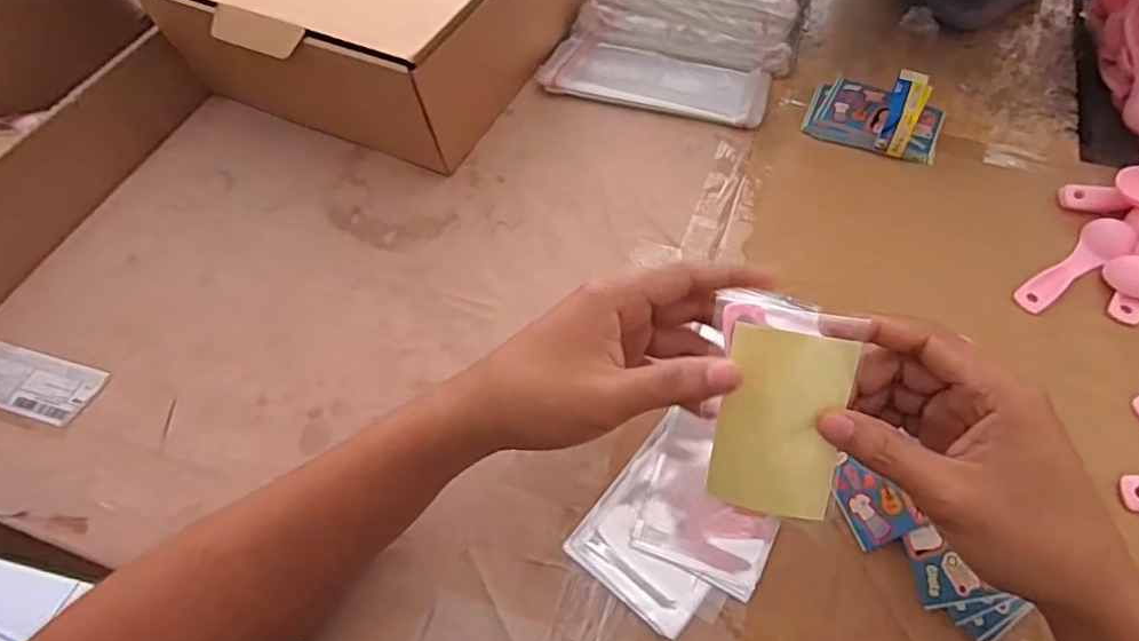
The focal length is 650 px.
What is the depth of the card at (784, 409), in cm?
31.5
